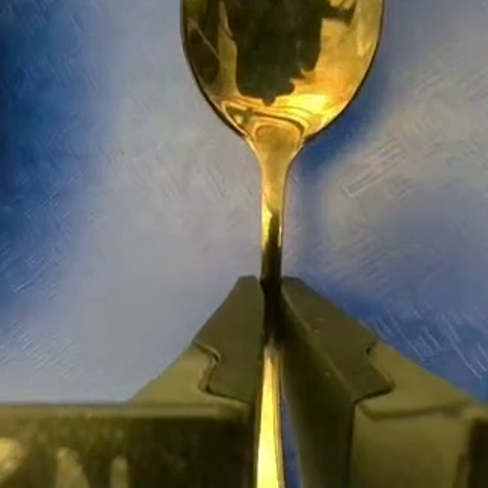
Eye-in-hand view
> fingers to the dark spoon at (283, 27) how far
About 58 mm straight-line.
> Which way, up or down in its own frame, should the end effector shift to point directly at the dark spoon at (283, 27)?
You'd move up.
